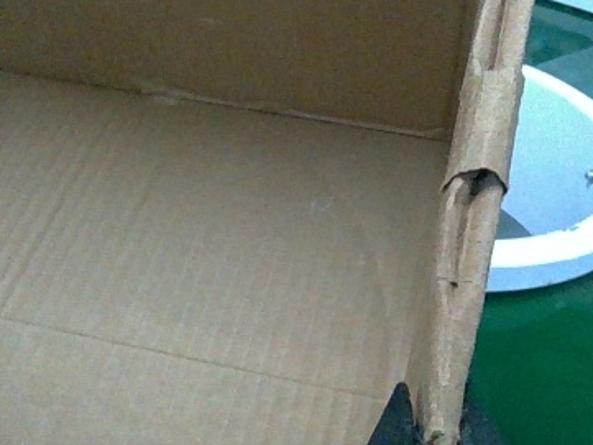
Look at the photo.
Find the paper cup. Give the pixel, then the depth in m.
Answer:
I can't answer that: there isn't a paper cup in the photo.
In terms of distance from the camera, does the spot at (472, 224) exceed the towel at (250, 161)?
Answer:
No towel in view, so I can't say.
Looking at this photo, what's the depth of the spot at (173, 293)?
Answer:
0.31 m
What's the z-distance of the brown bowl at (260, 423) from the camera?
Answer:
This photo doesn't show any brown bowl.
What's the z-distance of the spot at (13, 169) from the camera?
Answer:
0.36 m
